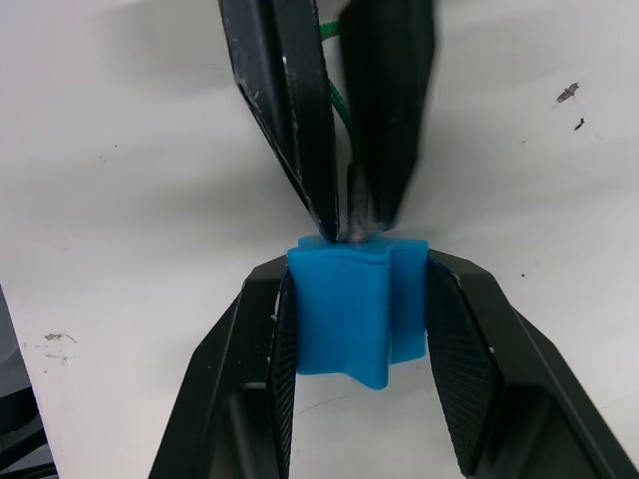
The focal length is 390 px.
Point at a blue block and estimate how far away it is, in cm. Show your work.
Location: (358, 311)
Opposite edges: (353, 378), (358, 246)
Size in the image = sqrt((358 - 353)**2 + (378 - 246)**2) = 132 px
Real size ~ 2.8 cm
Distance from the camera = focal length * real size / size in the image = 390 * 2.8 / 132 = 8.3 cm
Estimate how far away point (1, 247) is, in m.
0.10
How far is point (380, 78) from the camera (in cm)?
7.6
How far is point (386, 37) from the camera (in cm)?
7.4
